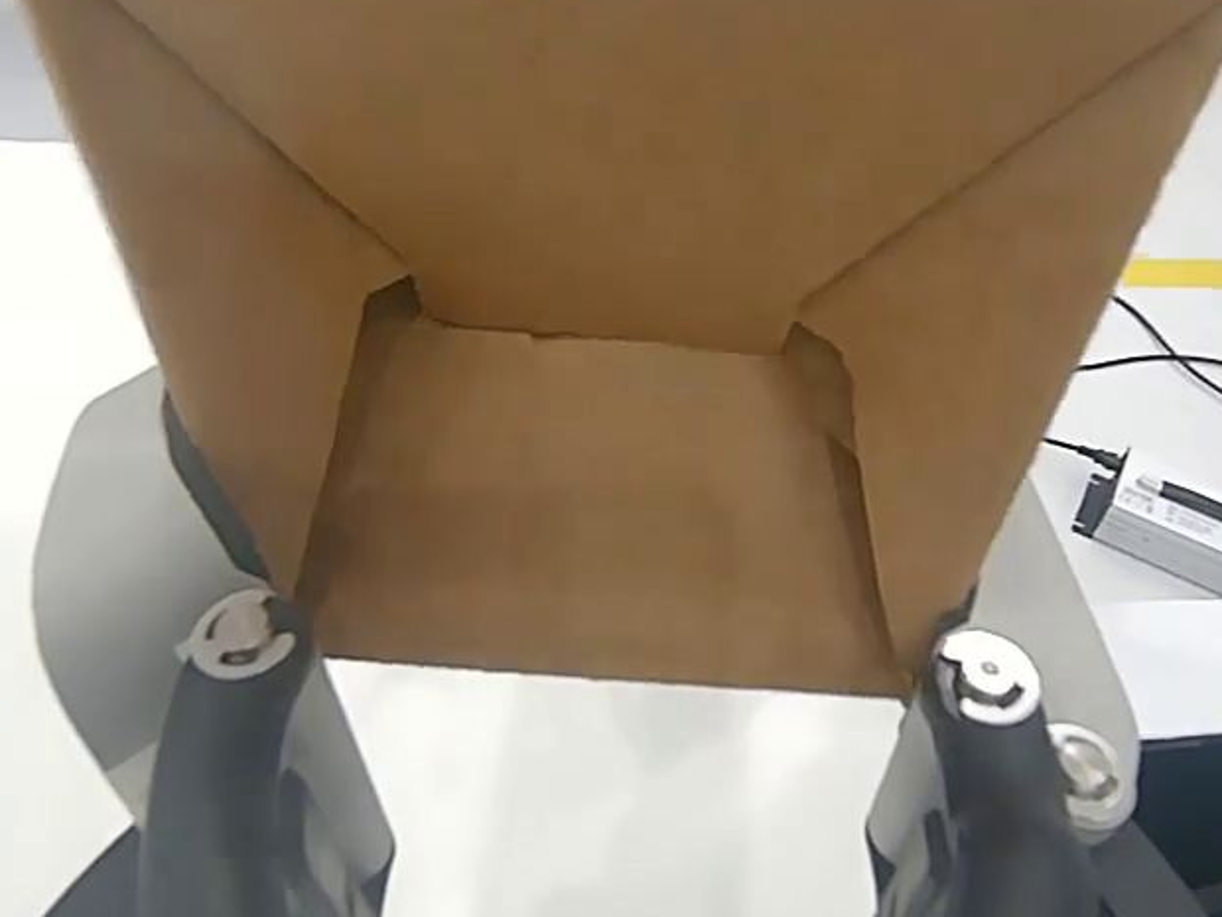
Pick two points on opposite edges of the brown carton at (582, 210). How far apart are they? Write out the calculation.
True span ≈ 8.3 cm
Edge pixels: (94, 178), (1130, 247)
Apparent span = √((1130 - 94)² + (247 - 178)²) = 1038 px
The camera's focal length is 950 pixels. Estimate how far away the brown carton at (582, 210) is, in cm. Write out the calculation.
Depth = focal length × true span / apparent span = 950 × 8.3 / 1038 = 7.6 cm
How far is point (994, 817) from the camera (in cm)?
8.0
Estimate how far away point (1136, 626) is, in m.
0.725
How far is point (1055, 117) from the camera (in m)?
0.071
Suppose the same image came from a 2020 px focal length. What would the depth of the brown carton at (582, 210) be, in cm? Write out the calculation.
Depth = focal length × true span / apparent span = 2020 × 8.3 / 1038 = 16.2 cm
